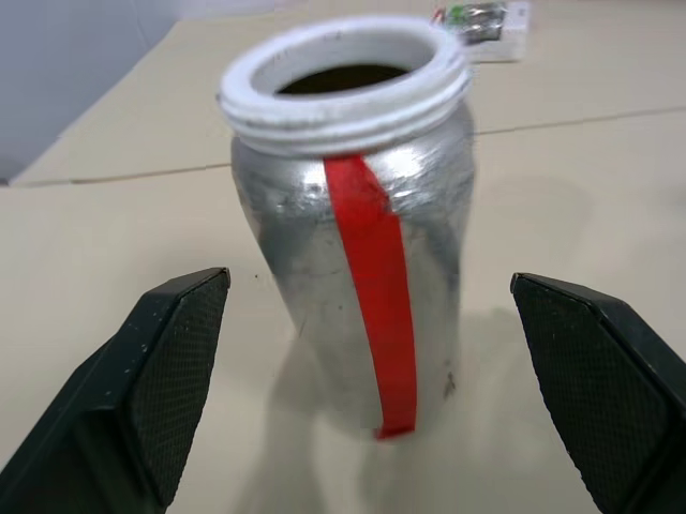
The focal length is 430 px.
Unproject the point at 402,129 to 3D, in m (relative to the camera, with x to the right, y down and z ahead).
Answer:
(0.009, -0.020, 0.064)

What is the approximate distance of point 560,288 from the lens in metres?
0.08

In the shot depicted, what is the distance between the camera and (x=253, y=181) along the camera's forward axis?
0.238 feet

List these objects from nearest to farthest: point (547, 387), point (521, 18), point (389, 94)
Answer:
point (389, 94)
point (547, 387)
point (521, 18)

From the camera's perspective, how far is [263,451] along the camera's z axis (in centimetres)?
11.4

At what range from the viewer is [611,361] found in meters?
0.07

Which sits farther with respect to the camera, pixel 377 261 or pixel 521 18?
pixel 521 18

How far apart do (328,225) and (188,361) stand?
3.4 centimetres

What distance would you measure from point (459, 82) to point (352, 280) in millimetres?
38

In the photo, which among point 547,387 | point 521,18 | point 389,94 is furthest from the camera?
point 521,18

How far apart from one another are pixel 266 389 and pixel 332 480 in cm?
3.2

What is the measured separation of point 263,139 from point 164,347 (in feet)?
0.12

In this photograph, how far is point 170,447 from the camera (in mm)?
68

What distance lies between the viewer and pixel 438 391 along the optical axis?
0.12 meters

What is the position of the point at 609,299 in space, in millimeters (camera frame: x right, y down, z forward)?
(48, 7, 76)

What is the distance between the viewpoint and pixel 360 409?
113mm

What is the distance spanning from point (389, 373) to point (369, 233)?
4.0cm

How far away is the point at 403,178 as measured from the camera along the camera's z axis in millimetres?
67

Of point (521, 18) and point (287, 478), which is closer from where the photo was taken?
point (287, 478)

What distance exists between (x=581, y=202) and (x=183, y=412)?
168 mm

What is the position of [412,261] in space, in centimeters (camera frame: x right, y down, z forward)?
(1.3, 0.1, 7.7)

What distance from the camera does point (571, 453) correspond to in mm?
75

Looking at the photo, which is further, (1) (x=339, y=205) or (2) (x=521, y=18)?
(2) (x=521, y=18)
